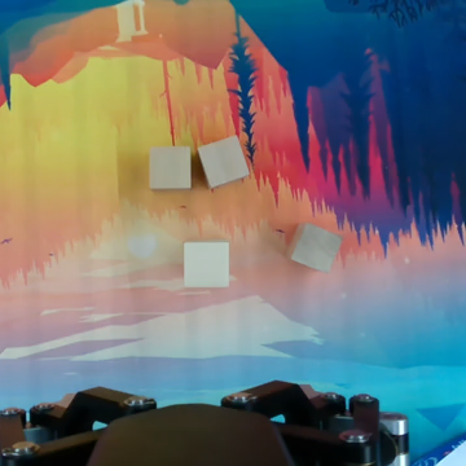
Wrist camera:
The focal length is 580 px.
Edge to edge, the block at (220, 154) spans 3.1cm.
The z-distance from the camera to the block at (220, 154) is 41.8cm.
